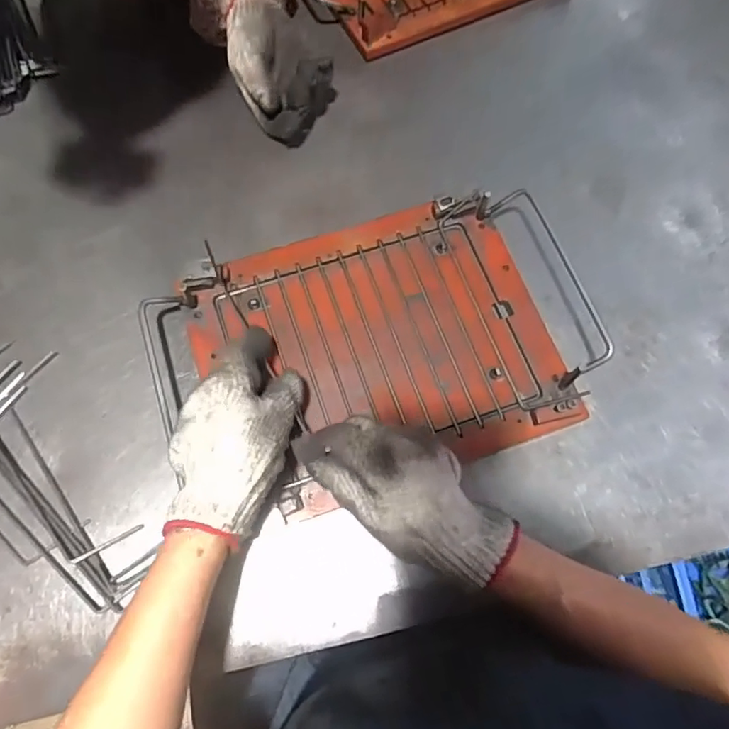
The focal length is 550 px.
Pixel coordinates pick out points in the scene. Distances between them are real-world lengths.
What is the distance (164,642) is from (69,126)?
1.739ft

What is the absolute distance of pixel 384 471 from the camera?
339mm

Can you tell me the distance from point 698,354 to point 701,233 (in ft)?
0.429

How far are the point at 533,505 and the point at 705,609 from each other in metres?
0.881

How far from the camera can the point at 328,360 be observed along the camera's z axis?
479 millimetres

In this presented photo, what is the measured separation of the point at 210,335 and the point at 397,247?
0.191m

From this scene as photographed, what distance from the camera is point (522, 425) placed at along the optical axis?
1.512 ft

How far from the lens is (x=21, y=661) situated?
410 millimetres

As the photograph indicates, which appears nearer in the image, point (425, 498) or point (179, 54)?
point (425, 498)

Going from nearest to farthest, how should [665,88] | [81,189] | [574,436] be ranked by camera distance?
[574,436] → [81,189] → [665,88]

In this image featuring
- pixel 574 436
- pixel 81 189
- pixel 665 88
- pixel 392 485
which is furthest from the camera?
pixel 665 88

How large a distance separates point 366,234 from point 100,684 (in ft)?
1.312

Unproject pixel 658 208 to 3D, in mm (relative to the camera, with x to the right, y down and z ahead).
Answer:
(297, -158, 552)

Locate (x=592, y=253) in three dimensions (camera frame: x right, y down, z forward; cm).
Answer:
(22.0, -10.7, 52.8)

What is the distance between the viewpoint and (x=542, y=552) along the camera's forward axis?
368 millimetres

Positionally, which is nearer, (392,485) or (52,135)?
(392,485)

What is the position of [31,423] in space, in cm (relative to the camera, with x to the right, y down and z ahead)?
(-28.5, 5.1, 46.8)

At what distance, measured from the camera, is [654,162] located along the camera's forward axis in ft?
1.854

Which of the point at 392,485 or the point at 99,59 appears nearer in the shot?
the point at 392,485

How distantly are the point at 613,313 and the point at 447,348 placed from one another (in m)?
0.164

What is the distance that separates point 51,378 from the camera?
0.484 metres

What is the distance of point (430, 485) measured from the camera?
0.345 metres

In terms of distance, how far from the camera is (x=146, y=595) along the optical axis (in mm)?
310
